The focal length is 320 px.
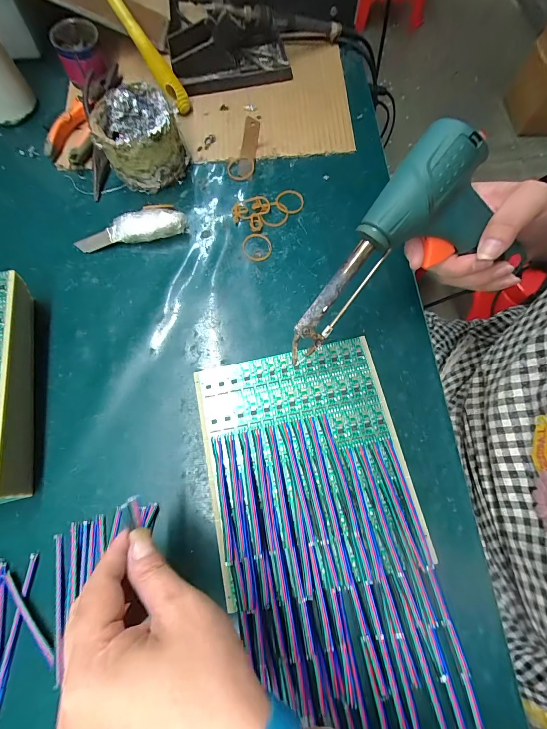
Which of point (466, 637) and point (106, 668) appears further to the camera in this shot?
point (466, 637)

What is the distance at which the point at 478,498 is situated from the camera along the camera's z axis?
0.912 feet

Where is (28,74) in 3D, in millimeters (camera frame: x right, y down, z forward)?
(-338, -402, 449)

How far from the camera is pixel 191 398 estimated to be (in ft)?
0.987

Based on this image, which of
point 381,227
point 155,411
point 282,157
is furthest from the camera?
point 282,157

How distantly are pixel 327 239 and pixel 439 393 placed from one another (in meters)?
0.195

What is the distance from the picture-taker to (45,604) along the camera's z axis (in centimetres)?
25.0

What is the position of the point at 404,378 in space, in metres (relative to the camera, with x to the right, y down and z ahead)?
(0.120, 0.013, 0.300)

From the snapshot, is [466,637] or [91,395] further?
[91,395]

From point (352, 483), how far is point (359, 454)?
25mm

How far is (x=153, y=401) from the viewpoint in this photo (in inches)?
11.78

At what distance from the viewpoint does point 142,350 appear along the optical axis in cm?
31.5

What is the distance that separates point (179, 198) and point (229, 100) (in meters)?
0.157

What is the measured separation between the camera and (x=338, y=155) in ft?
1.268

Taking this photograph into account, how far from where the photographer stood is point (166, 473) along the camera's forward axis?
28.0 centimetres

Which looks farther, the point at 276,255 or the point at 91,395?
the point at 276,255

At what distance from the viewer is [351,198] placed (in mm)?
367

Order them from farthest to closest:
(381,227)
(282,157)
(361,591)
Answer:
(282,157) → (361,591) → (381,227)

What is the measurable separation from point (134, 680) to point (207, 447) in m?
0.160

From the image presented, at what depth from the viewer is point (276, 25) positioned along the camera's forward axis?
1.350 ft

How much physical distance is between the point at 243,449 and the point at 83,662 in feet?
0.535

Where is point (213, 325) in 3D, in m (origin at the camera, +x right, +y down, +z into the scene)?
(-0.059, -0.038, 0.323)

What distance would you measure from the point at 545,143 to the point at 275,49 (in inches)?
62.18
